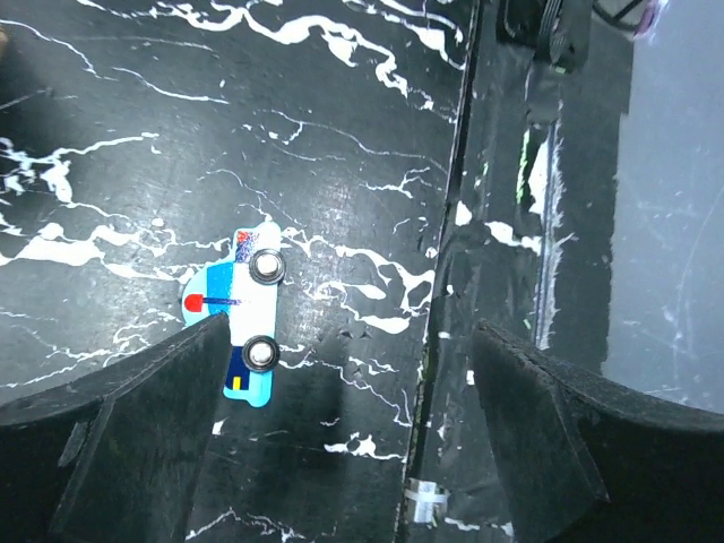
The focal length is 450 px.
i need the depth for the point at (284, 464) 209 mm
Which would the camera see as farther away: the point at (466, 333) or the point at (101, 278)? the point at (466, 333)
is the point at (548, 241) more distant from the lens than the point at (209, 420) yes
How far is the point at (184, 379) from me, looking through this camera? 110 mm
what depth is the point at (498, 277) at 264 mm
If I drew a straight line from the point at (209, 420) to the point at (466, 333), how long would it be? 162 mm
